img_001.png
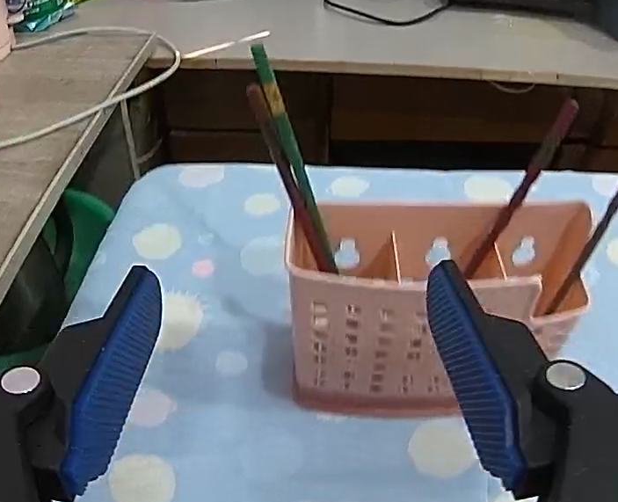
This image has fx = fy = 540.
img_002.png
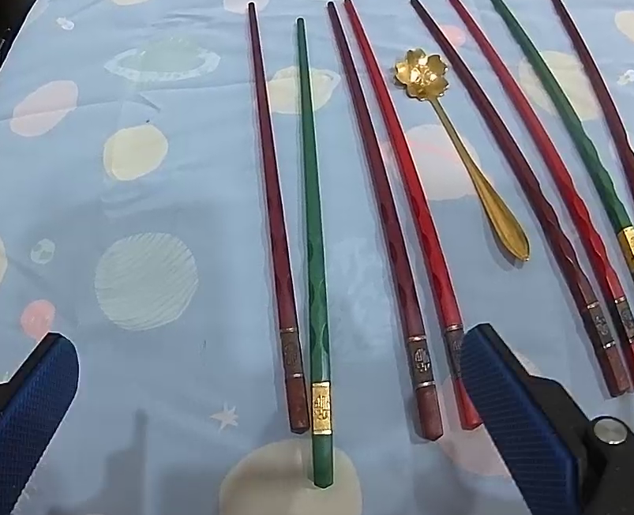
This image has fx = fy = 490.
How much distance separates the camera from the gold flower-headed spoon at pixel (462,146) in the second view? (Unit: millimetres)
around 221 mm
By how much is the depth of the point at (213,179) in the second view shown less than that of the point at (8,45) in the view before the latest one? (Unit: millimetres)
404 mm
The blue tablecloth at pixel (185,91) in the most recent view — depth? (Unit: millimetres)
around 248 mm
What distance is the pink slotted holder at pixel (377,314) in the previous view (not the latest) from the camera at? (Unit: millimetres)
around 299 mm
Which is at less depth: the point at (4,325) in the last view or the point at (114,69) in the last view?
the point at (4,325) in the last view
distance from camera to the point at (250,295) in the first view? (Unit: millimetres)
around 458 mm
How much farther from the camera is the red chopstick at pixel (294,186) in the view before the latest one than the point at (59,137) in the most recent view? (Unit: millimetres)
68 mm
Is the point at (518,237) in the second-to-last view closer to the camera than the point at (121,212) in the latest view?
no
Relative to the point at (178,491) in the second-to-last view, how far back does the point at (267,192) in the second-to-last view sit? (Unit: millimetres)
around 219 mm
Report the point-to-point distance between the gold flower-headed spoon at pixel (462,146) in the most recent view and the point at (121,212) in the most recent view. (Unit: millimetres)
around 167 mm
